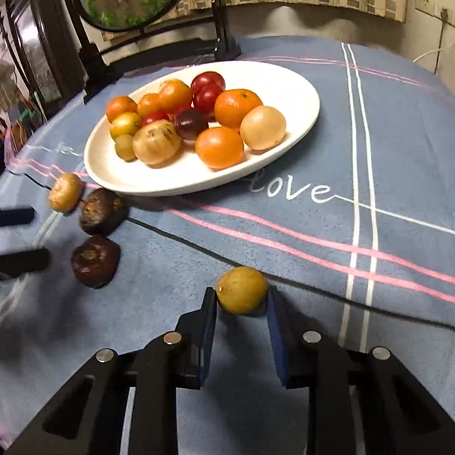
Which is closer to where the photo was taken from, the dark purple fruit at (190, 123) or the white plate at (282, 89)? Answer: the dark purple fruit
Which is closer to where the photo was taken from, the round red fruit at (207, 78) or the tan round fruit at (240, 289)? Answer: the tan round fruit
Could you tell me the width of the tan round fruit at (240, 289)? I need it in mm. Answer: roughly 26 mm
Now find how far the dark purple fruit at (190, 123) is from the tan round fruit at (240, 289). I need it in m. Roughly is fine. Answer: roughly 0.14 m
